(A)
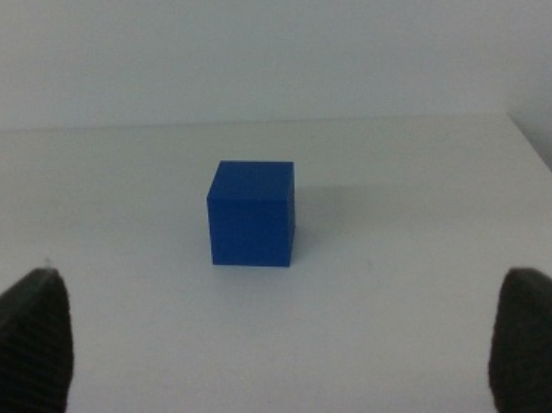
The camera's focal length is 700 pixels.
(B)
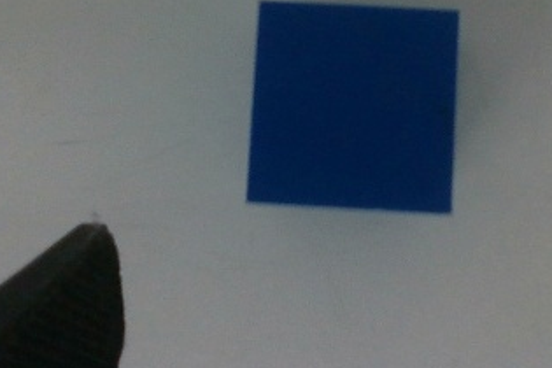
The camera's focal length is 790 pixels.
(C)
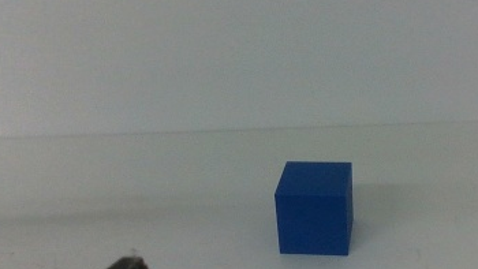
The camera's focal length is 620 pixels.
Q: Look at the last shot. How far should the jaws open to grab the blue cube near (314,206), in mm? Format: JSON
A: {"answer_mm": 52}
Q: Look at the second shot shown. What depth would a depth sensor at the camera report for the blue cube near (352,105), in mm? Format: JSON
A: {"answer_mm": 187}
